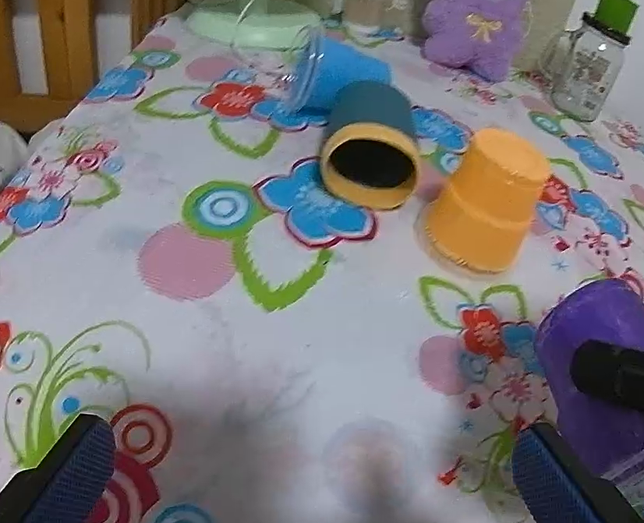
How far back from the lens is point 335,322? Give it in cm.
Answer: 25.7 cm
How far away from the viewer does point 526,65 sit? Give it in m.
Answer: 0.656 m
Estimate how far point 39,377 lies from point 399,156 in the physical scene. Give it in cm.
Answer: 28.0 cm
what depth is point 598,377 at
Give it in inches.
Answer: 5.3 in
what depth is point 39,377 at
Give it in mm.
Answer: 197 mm
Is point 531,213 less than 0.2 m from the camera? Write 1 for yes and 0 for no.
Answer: 0
